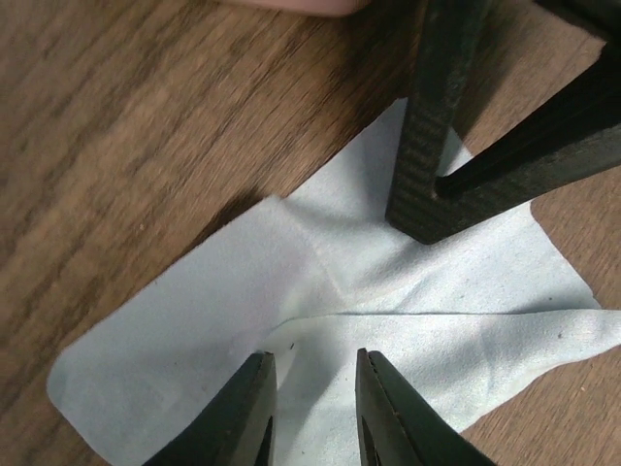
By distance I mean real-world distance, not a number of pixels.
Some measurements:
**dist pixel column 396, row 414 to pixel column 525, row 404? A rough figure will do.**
9 centimetres

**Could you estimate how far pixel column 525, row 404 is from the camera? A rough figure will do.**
13 centimetres

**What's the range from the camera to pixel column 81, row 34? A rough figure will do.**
9 centimetres

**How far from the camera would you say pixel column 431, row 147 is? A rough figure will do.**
8 centimetres

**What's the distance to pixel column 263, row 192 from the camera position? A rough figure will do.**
10 centimetres

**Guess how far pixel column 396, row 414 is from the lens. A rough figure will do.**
6 centimetres

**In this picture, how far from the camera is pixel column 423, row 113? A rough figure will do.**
8 centimetres

